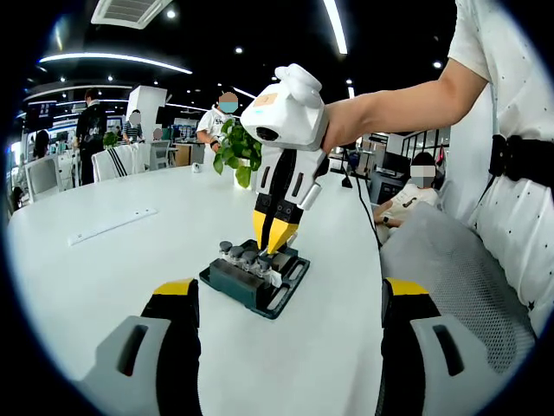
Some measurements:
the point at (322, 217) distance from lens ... 58.4 cm
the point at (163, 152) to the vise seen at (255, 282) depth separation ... 231.2 cm
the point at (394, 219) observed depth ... 103.1 cm
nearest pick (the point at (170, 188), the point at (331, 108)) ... the point at (331, 108)
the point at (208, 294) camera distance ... 22.4 cm
